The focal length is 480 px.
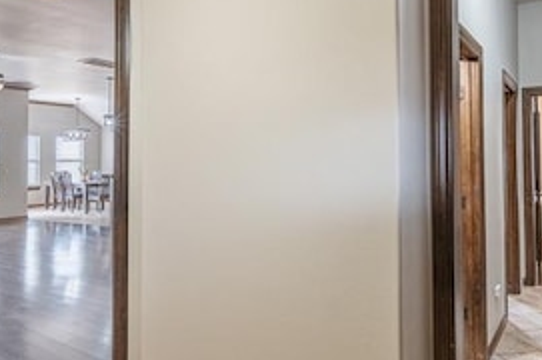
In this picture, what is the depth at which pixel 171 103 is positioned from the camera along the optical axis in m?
2.30

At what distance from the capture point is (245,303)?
2.08 metres

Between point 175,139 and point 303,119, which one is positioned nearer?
point 303,119

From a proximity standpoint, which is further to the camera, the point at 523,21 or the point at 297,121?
the point at 523,21

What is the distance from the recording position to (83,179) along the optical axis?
12685 millimetres

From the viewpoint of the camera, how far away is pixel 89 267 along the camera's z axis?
6.02 meters

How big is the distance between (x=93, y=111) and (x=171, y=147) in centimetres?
1238

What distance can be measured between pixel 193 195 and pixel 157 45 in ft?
2.54

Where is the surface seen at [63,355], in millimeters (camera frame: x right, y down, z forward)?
(-1371, 1139, 3279)

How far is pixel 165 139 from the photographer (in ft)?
7.68

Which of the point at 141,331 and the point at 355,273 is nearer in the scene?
the point at 355,273

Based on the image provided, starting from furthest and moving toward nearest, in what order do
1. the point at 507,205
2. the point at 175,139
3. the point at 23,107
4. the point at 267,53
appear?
the point at 23,107 > the point at 507,205 > the point at 175,139 > the point at 267,53

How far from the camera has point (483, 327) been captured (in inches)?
122

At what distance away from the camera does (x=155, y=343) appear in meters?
2.44

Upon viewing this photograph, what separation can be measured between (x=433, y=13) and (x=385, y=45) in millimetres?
359

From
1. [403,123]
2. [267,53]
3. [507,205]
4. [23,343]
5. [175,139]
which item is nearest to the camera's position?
[403,123]

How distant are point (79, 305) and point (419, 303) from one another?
11.6 feet

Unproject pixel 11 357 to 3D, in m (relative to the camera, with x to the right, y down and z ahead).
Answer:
(-1.69, 1.14, 3.24)

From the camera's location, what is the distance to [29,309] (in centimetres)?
429

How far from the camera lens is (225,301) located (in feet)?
7.05

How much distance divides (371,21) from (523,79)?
419 cm

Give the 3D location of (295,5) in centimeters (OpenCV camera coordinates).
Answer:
(10, -70, 184)

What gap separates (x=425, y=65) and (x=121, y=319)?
80.4 inches
